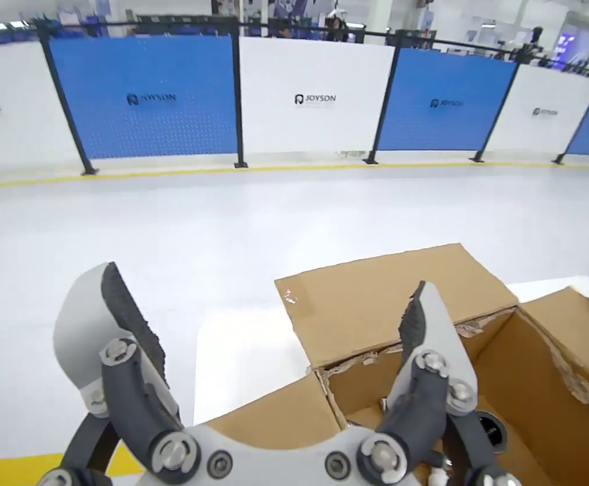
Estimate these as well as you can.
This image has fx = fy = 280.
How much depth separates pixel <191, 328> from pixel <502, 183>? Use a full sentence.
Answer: Pixel <502, 183> is farther from the camera than pixel <191, 328> by 2.00 m.
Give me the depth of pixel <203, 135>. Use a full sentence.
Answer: From where the picture was taken, pixel <203, 135> is about 2.72 m away.
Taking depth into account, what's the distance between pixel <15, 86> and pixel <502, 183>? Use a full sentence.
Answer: Measured point to point, pixel <15, 86> and pixel <502, 183> are 4.76 m apart.
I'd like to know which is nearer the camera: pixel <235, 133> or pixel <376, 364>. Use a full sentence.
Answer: Looking at pixel <235, 133> and pixel <376, 364>, what sits nearer the lens is pixel <376, 364>.
